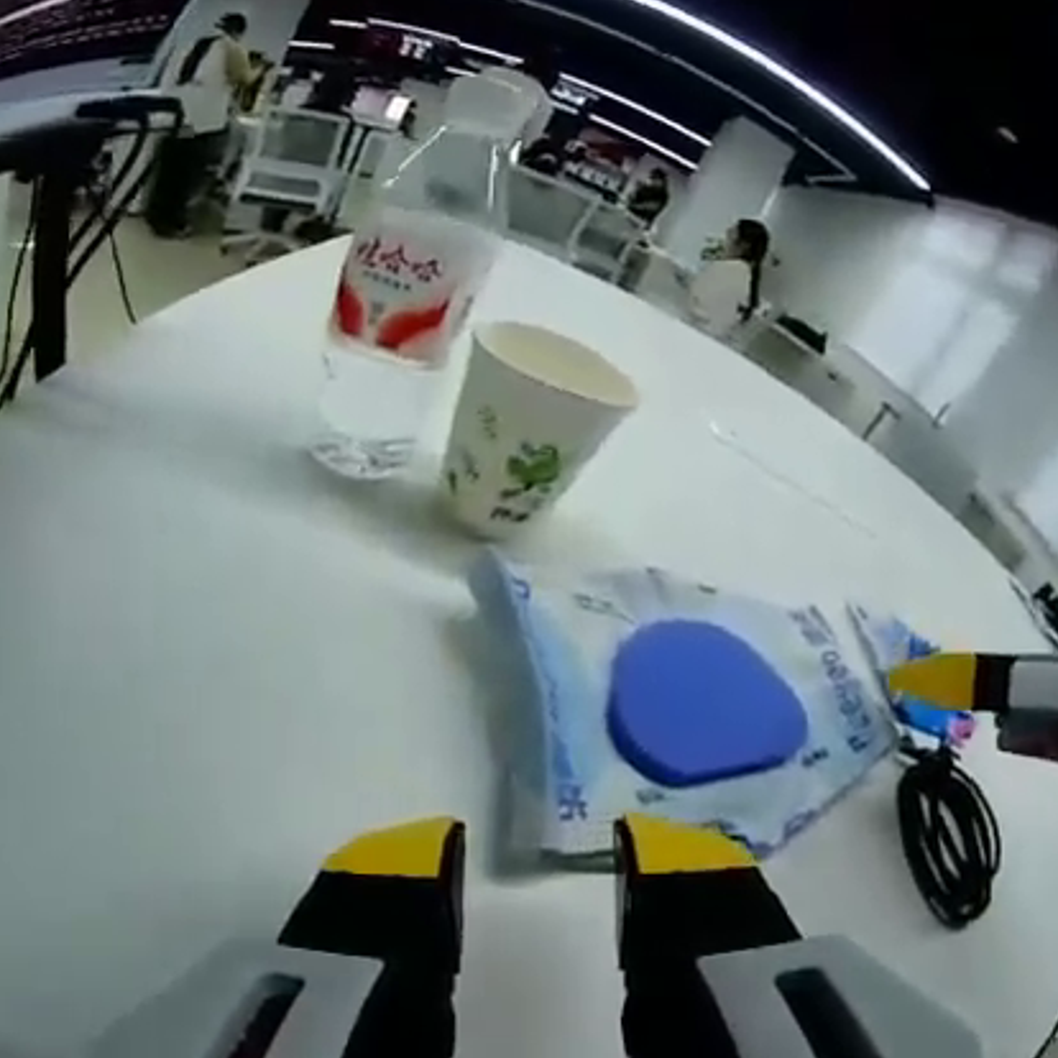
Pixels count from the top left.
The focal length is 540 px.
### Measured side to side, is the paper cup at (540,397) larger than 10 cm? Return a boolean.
false

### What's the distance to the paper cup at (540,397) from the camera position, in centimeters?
about 18.5 cm

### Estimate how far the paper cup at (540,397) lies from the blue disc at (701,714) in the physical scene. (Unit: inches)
about 5.4 in

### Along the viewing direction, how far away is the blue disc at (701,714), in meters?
about 0.206 m

